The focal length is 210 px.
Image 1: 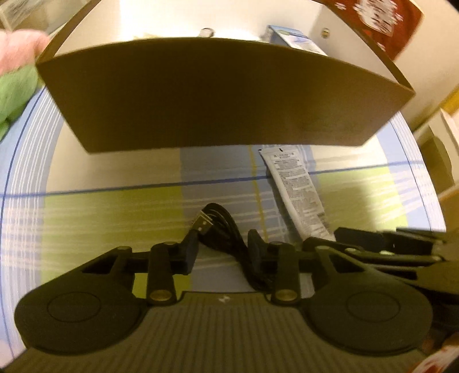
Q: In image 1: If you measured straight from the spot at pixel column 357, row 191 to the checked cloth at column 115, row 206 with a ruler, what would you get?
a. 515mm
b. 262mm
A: b.
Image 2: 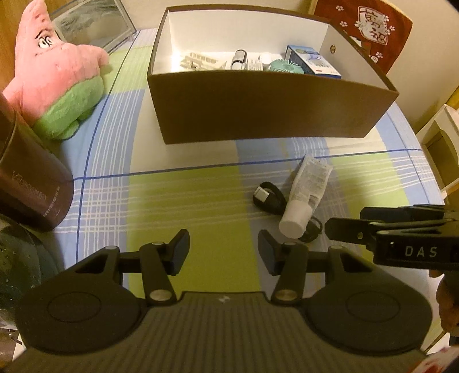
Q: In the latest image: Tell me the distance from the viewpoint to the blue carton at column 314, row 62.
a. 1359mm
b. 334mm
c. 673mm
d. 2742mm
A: b.
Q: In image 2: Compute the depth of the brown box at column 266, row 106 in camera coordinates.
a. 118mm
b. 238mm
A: b.
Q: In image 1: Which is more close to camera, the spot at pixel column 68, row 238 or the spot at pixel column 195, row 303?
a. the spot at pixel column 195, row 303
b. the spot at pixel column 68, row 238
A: a.
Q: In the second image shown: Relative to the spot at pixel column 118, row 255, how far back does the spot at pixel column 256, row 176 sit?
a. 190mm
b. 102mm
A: a.
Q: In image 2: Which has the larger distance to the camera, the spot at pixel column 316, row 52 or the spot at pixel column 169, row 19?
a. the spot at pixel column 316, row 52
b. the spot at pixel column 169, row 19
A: a.
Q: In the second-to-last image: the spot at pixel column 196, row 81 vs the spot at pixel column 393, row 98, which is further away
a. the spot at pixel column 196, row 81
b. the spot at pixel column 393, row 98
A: b.
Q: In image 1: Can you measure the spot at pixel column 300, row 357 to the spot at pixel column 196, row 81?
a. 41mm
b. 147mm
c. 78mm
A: b.
